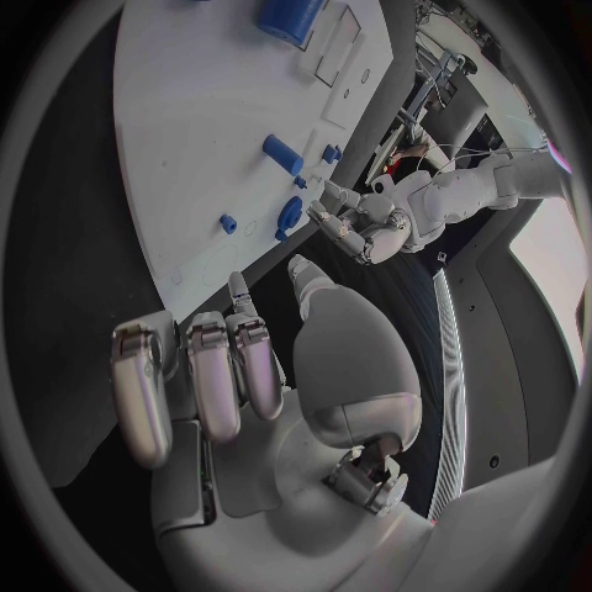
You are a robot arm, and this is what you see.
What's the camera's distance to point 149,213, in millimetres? It's about 79 millimetres away.
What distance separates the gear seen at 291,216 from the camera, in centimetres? Roughly 28.2 centimetres from the viewpoint.
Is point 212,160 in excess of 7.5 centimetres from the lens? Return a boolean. true
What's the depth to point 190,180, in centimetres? 9.2 centimetres.
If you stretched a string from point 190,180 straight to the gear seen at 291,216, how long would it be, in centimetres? ~20.8 centimetres
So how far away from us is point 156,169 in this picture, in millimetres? 67 millimetres.
